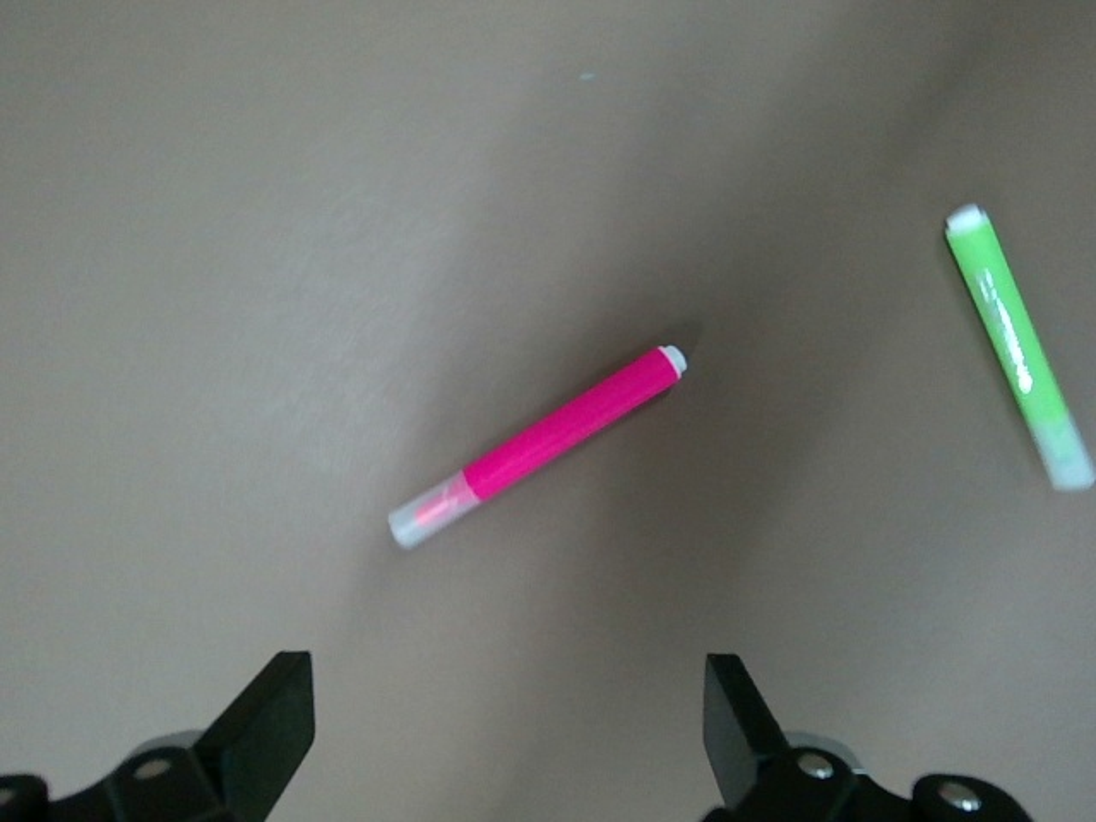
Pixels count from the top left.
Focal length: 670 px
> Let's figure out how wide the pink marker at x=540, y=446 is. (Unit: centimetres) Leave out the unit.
1.5
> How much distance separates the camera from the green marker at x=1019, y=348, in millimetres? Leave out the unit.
259
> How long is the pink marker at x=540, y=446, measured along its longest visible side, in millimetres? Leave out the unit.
129
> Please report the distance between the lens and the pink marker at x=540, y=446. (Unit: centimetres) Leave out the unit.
24.7
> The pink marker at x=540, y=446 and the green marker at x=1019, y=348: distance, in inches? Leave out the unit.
7.6
